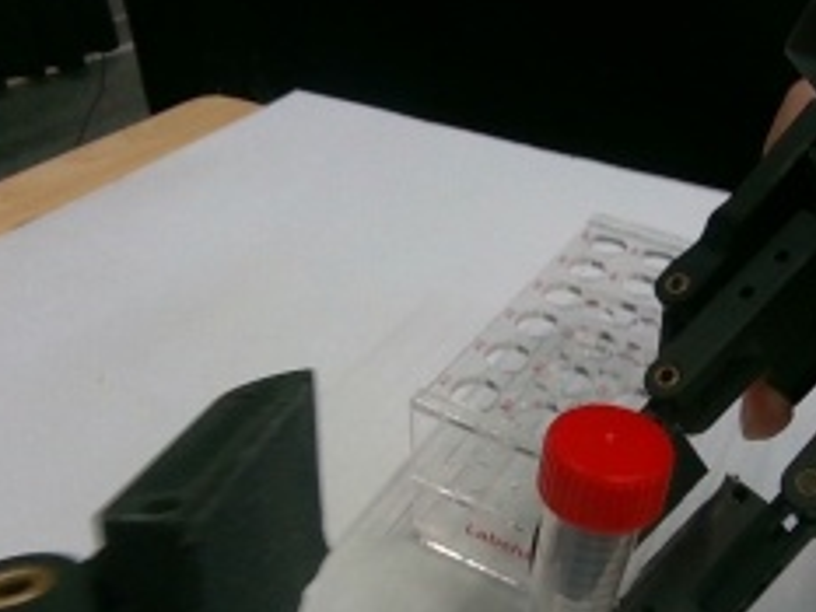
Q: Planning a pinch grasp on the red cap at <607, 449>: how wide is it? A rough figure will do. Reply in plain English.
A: I'd put it at 2 cm.
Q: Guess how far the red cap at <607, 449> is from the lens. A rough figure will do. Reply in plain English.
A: Estimated at 12 cm.
